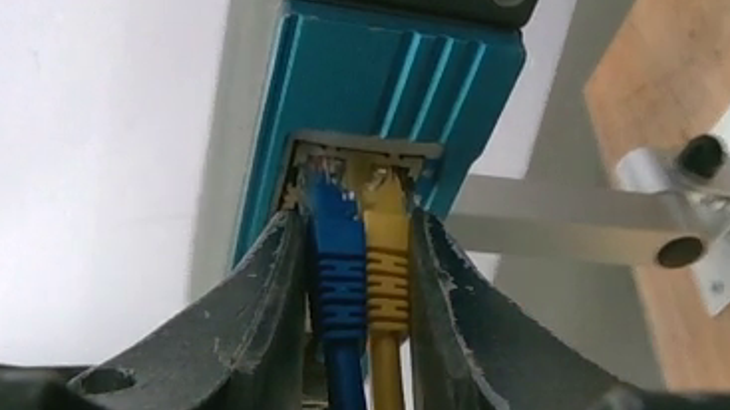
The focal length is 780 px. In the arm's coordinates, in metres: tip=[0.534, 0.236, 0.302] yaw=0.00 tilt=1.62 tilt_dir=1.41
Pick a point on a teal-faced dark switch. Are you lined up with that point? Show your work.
Teal-faced dark switch: at (392, 82)
Where the gripper would land, going straight down: (362, 223)
Gap right in the image ≈ 0.027 m
Gap up in the image ≈ 0.011 m
Image right, in the arm's axes = (cos(yaw), sin(yaw)) = (cos(0.00), sin(0.00)) = (1.000, 0.000)
Image up, in the arm's axes = (-sin(yaw), cos(yaw)) = (0.000, 1.000)
Move = gap right · image right + gap up · image up = 0.027 · (1.000, 0.000) + 0.011 · (0.000, 1.000) = (0.027, 0.011) m
Target = tip + move = (0.534, 0.236) + (0.027, 0.011) = (0.561, 0.247) m
Length of the move = √(0.027² + 0.011²) = 0.029 m
Lined up (within 0.02 m)? 0.029 ≥ 0.02, so no
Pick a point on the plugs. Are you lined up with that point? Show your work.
Plugs: at (382, 261)
Where the gripper would land, going straight down: (362, 223)
Gap right in the image ≈ 0.006 m
Gap up in the image ≈ -0.012 m
Image right, in the arm's axes = (cos(yaw), sin(yaw)) = (cos(0.00), sin(0.00)) = (1.000, 0.000)
Image up, in the arm's axes = (-sin(yaw), cos(yaw)) = (0.000, 1.000)
Move = gap right · image right + gap up · image up = 0.006 · (1.000, 0.000) + (-0.012) · (0.000, 1.000) = (0.006, -0.012) m
Target = tip + move = (0.534, 0.236) + (0.006, -0.012) = (0.540, 0.224) m
Length of the move = √(0.006² + (-0.012)²) = 0.013 m
Lined up (within 0.02 m)? 0.013 < 0.02, so yes
